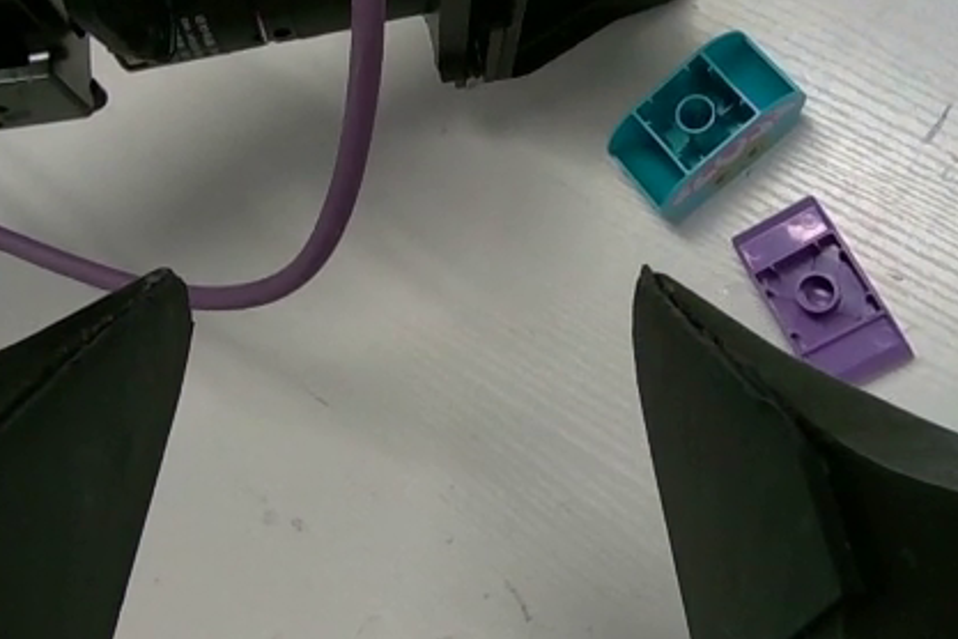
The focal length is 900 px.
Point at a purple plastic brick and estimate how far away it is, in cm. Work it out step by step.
Position in the image: (839, 327)
Edges: (773, 217), (870, 379)
Span in pixels = √((870 - 773)² + (379 - 217)²) = 189 px
Actual span ≈ 6.1 cm
Distance from the camera = focal length × actual span / span in pixels = 900 × 6.1 / 189 = 29.0 cm
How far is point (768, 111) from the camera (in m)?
0.294
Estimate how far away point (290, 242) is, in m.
0.411
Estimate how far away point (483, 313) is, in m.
0.365
